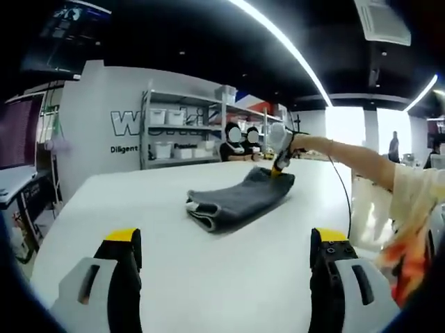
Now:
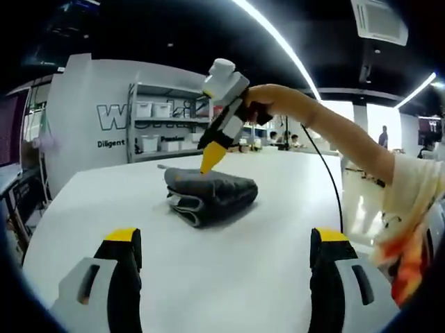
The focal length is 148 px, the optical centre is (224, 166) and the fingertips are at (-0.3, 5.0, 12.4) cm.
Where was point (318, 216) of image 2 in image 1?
[329, 221]
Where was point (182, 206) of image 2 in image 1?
[200, 211]
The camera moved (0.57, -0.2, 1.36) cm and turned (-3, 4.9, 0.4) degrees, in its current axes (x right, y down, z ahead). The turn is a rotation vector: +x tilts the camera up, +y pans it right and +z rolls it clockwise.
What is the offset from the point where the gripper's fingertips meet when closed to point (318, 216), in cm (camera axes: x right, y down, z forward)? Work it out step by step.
Match in image 1: (329, 221)
Lens distortion: too large to triangulate
Depth: about 27.0 cm
Right of the camera: about 21.1 cm
Down from the camera: about 11.3 cm
Offset = (right, down, depth) - fingertips = (21.1, 11.3, 27.0) - (-0.3, 5.0, 12.4) = (21.4, 6.3, 14.6) cm
Is that point where the fingertips would close? no
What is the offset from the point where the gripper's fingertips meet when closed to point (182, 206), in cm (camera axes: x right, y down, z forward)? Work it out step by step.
Match in image 1: (200, 211)
Lens distortion: small
Without the rotation = (200, 211) rotated by (3, -4.9, -0.4) degrees = (188, 204)
Shift in x = 188 - 182 = 6 px, too small to triangulate
Depth: about 28.4 cm
Right of the camera: about -8.6 cm
Down from the camera: about 8.0 cm
Offset = (right, down, depth) - fingertips = (-8.6, 8.0, 28.4) - (-0.3, 5.0, 12.4) = (-8.3, 3.0, 16.0) cm
Is that point where the fingertips would close? no
